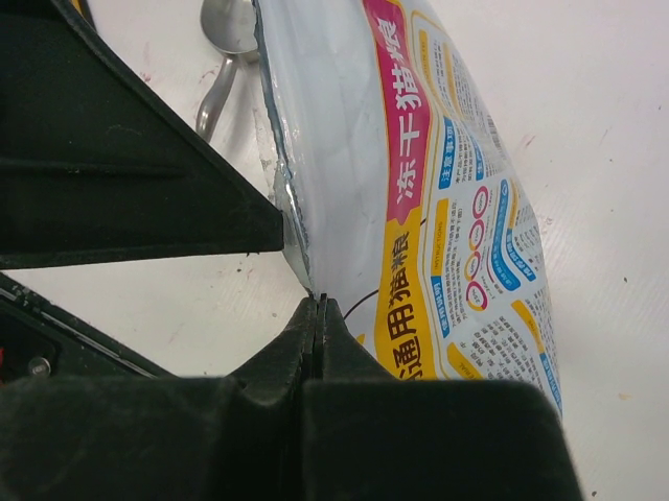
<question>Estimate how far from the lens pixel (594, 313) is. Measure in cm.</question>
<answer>38.7</answer>
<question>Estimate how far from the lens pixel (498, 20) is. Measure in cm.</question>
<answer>39.0</answer>
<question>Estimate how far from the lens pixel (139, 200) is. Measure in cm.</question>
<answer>11.1</answer>
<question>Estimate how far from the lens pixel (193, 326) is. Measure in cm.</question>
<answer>45.1</answer>
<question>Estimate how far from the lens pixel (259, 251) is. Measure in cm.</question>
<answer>13.0</answer>
